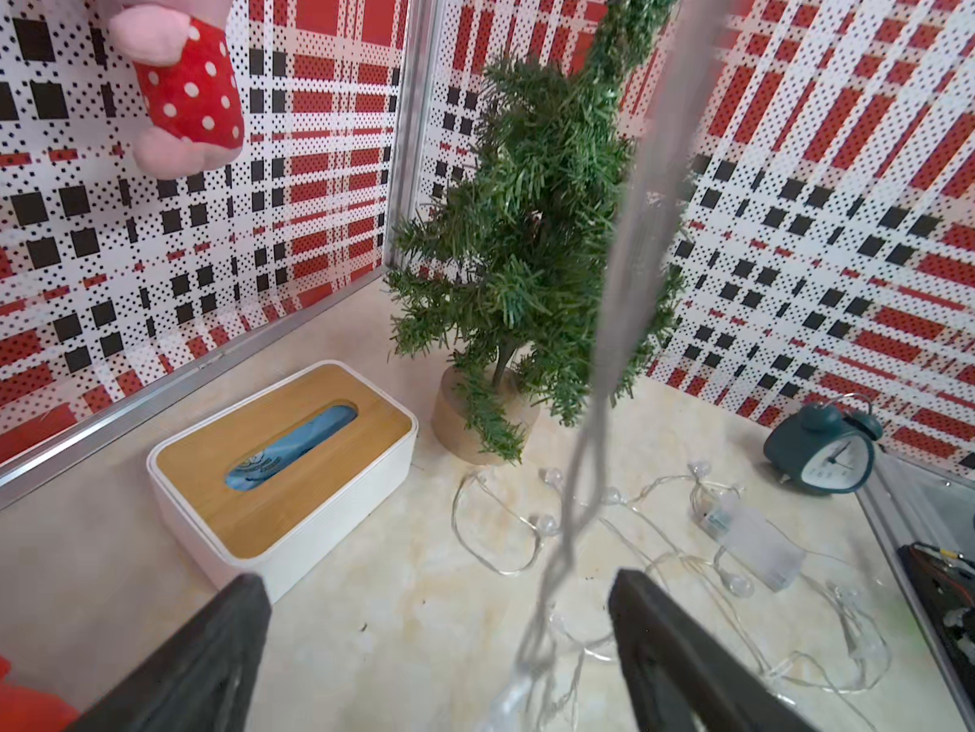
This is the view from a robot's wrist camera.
Query: Moving your eyes downward from the top of the picture, which do you hit first: the tree or the wooden lid? Format: JSON
Result: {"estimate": "the tree"}
Query: Hauling the tree over to the wooden lid, which side of the tree is the trailing side, right or left? Format: JSON
Result: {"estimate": "right"}
Query: With the gripper at the image centre, which of its sides is less likely to bump the wooden lid, right or left? Format: JSON
Result: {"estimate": "right"}
